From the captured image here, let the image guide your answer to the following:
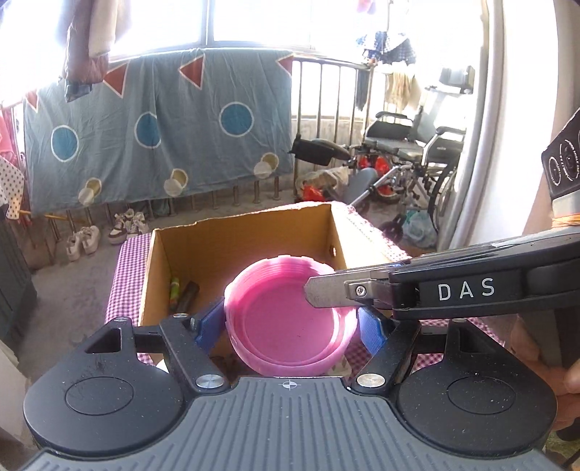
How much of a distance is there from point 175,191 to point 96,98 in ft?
2.416

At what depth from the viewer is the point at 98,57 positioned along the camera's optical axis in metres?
0.695

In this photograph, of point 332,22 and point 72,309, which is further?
point 332,22

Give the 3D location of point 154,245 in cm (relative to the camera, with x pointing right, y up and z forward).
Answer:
(-18.4, -0.9, 33.5)

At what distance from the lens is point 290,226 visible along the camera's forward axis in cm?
44.0

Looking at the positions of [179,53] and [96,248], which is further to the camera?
[96,248]

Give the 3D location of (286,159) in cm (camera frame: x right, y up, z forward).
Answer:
(-2.9, 49.3, 165.4)

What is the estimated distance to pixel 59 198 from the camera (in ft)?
3.732

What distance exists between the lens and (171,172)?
1.404 m

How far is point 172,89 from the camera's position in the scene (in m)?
1.176

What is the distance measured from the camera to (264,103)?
142.2 cm

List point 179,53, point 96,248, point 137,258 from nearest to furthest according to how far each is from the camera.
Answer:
point 137,258
point 179,53
point 96,248

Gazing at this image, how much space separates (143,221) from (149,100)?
668 millimetres

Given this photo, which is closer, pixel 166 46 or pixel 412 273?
pixel 412 273

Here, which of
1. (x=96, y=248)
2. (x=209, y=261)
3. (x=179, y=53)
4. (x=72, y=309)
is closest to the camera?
(x=209, y=261)

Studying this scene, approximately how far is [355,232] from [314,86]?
4.829 feet

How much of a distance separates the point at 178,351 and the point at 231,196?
1.684 metres

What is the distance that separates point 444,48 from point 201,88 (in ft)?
5.032

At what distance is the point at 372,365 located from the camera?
0.069 metres

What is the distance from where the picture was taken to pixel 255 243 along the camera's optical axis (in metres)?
0.434

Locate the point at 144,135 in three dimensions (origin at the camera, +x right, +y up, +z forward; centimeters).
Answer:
(-78.4, 55.5, 123.3)

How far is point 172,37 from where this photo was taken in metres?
1.167

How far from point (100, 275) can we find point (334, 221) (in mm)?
1177
